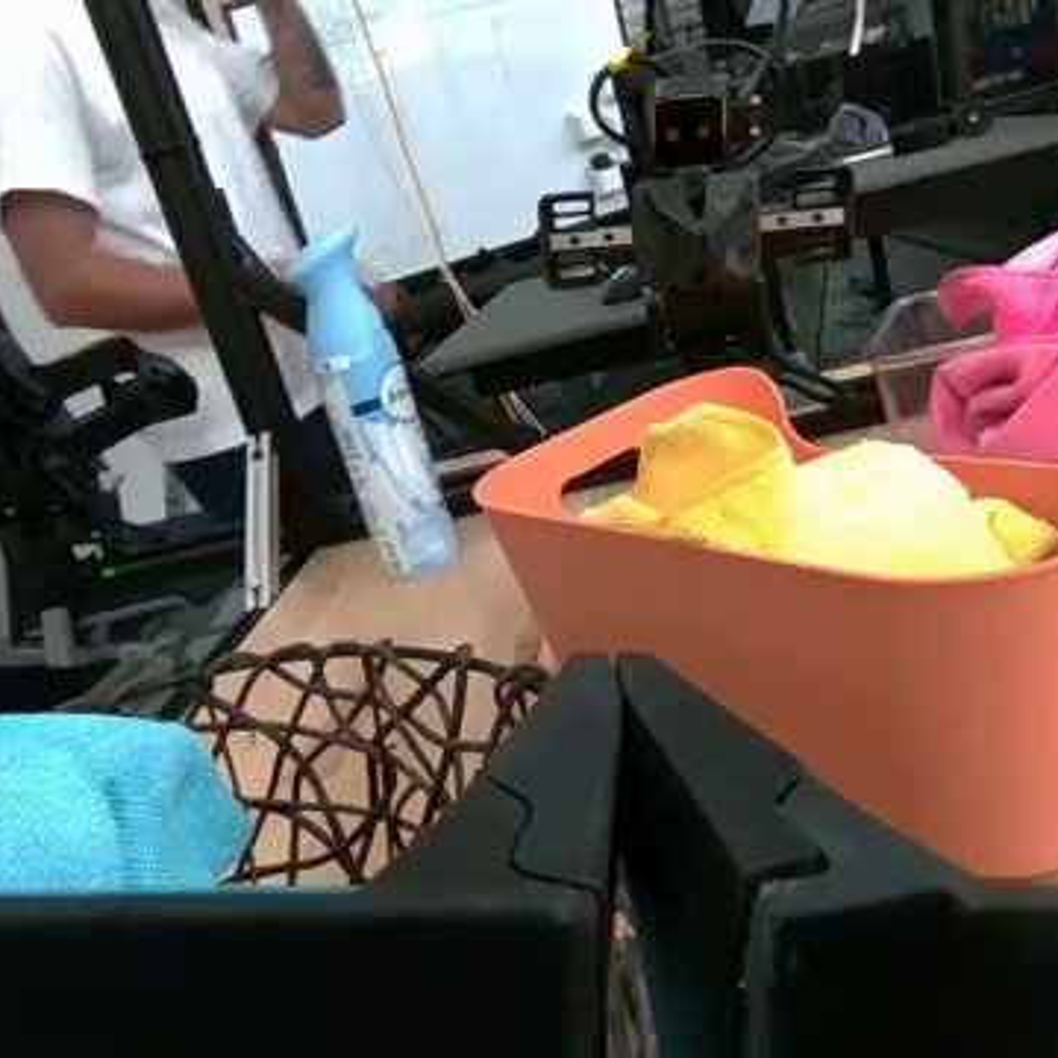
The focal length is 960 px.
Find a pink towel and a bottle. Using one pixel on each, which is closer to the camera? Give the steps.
Pink towel: pixel (1053, 398), depth ~ 49.7 cm
Bottle: pixel (354, 351), depth ~ 64.7 cm
Depths: 49.7 < 64.7
Closer to the camera: pink towel
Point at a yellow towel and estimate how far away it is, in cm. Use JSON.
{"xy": [871, 512], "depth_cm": 34.3}
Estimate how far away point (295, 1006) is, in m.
0.035
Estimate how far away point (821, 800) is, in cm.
7.0
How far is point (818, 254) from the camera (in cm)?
56.4
